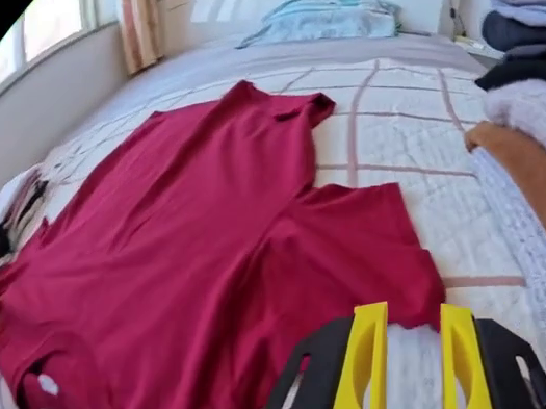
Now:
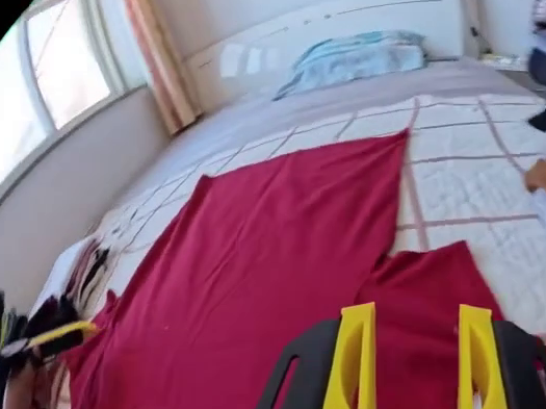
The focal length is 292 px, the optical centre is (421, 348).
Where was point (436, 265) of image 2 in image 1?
[363, 201]
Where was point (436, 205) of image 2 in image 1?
[372, 152]
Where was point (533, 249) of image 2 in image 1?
[463, 201]
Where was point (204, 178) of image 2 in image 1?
[151, 115]
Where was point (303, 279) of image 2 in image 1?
[223, 206]
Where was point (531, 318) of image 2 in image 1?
[452, 261]
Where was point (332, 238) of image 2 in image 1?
[261, 171]
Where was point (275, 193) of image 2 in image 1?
[214, 128]
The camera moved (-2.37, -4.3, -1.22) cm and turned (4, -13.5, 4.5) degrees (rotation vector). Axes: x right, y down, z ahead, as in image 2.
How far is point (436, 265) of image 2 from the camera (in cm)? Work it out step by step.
In image 1: (363, 201)
Lens distortion: too large to triangulate
Depth ≈ 33.3 cm
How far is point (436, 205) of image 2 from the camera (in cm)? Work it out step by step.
In image 1: (372, 152)
Lens distortion: too large to triangulate
Depth ≈ 41.5 cm
